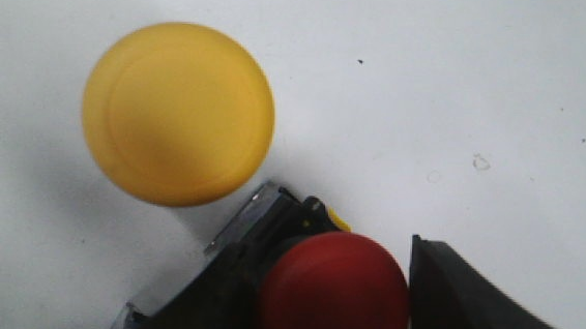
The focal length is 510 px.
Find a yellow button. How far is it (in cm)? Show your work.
Location: (178, 105)
Opposite edges: (83, 114), (273, 114)
Span in pixels = 273 - 83 = 190 px
Actual span ~ 3.7 cm
Depth = focal length * actual span / span in pixels = 510 * 3.7 / 190 = 9.9 cm
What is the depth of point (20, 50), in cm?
15.8
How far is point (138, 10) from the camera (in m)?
0.17
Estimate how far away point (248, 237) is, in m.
0.15
